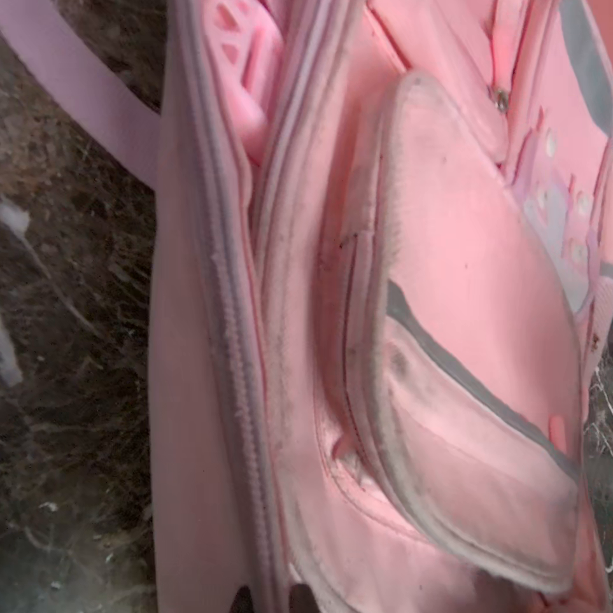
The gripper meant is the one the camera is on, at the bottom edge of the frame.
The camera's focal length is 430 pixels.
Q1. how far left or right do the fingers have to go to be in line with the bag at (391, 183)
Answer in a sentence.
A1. Compared with the fingertips, the bag at (391, 183) sits off to the side by 3.8 cm right.

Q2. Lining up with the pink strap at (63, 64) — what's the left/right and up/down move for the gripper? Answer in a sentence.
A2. The alignment correction needed for the pink strap at (63, 64) in the gripper's own frame is 5.9 cm left and 10.4 cm up.

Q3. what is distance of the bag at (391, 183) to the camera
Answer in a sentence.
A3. The scene depth at the bag at (391, 183) is 12.9 cm.

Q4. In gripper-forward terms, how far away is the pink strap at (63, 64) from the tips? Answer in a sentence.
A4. Along where the gripper points, the separation between its tips and the pink strap at (63, 64) is 8.8 cm.

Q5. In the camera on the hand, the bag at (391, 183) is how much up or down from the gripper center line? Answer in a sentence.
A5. According to the wrist camera, the bag at (391, 183) sits relative to the claw's center line at 7.5 cm up.

